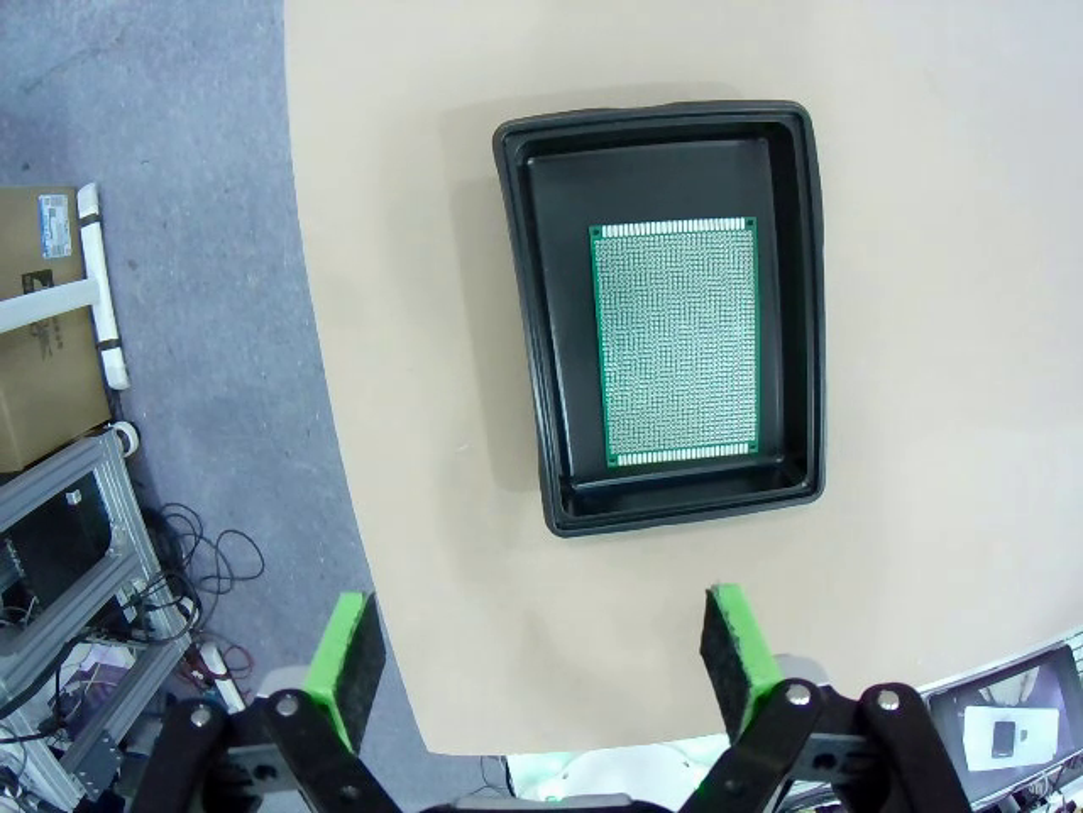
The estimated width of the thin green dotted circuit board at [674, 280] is 7.9 centimeters.
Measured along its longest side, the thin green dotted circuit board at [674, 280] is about 12.0 centimeters.
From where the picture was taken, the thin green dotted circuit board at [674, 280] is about 27.9 centimeters away.
